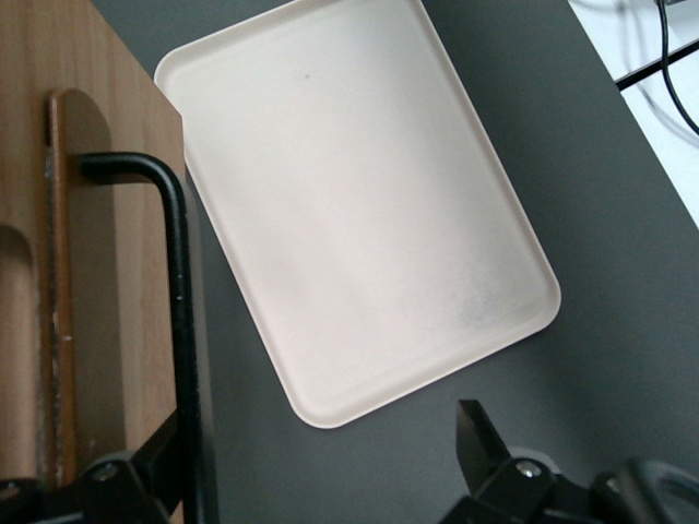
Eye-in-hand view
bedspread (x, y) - Not found
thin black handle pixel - x=176, y=329
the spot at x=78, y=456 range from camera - 4.6 inches
